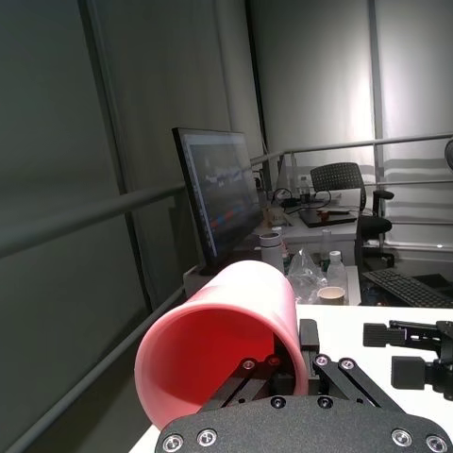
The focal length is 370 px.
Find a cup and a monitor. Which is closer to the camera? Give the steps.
Cup: at (331, 294), depth ≈ 98.0 cm
Monitor: at (214, 158), depth ≈ 109.4 cm
Comparison: 98.0 < 109.4
Closer to the camera: cup
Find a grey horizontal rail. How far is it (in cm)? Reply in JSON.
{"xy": [12, 240], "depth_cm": 58.6}
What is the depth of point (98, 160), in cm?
112.1
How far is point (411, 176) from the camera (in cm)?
295.4
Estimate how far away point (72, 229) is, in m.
0.73
